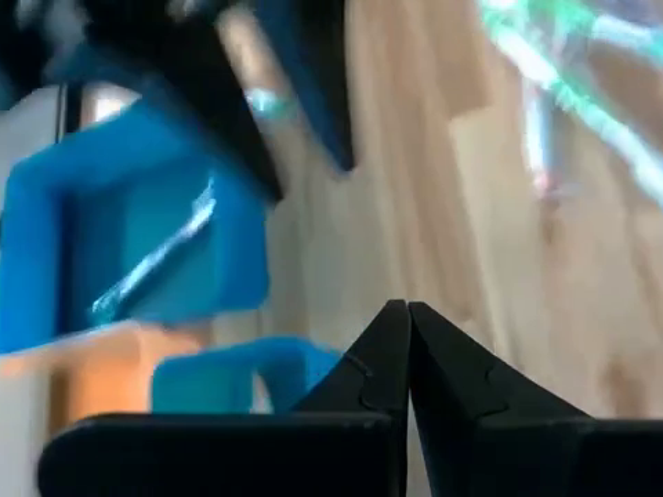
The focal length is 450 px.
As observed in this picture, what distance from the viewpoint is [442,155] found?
31.8 cm

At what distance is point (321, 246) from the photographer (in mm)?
351

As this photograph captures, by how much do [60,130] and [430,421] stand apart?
559 millimetres

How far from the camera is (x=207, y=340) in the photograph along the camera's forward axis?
1.256ft

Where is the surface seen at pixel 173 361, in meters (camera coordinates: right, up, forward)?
(-0.109, -0.078, 0.317)

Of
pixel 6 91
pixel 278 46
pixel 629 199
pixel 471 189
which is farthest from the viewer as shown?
pixel 471 189

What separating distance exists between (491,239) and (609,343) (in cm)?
9.3

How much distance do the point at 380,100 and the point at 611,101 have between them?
16.4cm

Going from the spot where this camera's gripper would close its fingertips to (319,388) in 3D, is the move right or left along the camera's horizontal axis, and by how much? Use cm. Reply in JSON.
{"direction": "left", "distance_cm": 2.0}

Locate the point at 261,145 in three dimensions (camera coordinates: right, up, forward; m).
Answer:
(-0.025, 0.037, 0.163)

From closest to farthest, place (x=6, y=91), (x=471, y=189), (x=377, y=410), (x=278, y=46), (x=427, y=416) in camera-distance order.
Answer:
(x=377, y=410)
(x=427, y=416)
(x=278, y=46)
(x=6, y=91)
(x=471, y=189)

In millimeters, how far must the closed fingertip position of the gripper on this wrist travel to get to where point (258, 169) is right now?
82

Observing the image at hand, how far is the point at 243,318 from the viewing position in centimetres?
37.1

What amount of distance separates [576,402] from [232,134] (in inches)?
9.20

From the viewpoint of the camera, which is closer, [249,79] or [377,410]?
[377,410]

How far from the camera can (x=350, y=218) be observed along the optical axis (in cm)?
34.4

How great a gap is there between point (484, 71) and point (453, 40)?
0.126 ft

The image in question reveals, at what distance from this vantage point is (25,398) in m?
0.417

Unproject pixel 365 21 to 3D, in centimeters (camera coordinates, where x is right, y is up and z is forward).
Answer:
(2.9, 19.3, 37.8)

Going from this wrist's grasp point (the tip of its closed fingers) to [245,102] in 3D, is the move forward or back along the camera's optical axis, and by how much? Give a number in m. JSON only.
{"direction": "forward", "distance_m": 0.057}

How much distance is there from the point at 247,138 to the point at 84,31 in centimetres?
5.5

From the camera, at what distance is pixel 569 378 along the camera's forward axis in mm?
249

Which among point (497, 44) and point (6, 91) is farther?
point (497, 44)

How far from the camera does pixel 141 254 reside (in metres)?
0.442

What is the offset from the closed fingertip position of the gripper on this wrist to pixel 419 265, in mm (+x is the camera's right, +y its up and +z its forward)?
(43, 8, 201)

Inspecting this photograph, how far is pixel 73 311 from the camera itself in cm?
46.2

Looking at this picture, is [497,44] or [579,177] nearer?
[579,177]
